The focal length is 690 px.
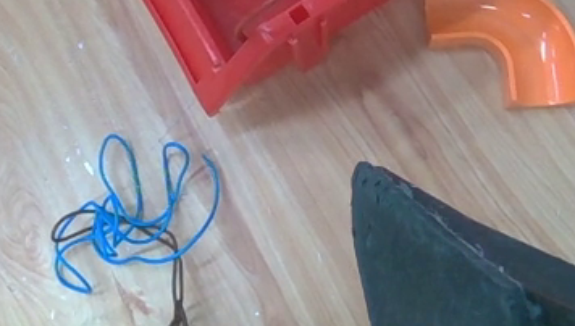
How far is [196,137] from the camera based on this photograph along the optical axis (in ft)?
1.190

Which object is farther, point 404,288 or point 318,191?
point 318,191

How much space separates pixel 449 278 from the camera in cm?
10.2

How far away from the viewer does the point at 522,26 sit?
34.2 centimetres

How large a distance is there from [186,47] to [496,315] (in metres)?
0.265

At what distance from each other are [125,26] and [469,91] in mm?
182

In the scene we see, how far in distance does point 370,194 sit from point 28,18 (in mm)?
308

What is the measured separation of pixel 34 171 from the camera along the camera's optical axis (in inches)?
14.44

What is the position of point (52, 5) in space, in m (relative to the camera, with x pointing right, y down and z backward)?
(-0.136, -0.091, -0.380)

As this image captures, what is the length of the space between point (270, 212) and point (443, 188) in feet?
0.272

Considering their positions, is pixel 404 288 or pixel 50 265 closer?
pixel 404 288

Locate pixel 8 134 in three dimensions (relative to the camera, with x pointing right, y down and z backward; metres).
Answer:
(-0.157, -0.015, -0.371)

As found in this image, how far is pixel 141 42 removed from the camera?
1.222ft

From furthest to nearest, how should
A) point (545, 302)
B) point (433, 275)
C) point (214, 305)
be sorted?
point (214, 305) → point (433, 275) → point (545, 302)

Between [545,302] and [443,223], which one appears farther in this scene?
[443,223]

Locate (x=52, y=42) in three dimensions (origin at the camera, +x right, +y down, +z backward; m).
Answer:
(-0.134, -0.069, -0.377)

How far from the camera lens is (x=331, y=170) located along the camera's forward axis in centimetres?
35.5

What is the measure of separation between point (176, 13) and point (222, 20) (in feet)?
0.137

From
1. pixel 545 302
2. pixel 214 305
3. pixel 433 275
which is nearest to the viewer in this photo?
pixel 545 302

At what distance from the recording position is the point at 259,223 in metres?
0.354

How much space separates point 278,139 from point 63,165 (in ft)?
0.385

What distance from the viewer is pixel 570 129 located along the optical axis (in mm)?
350

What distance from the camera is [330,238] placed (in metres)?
0.351
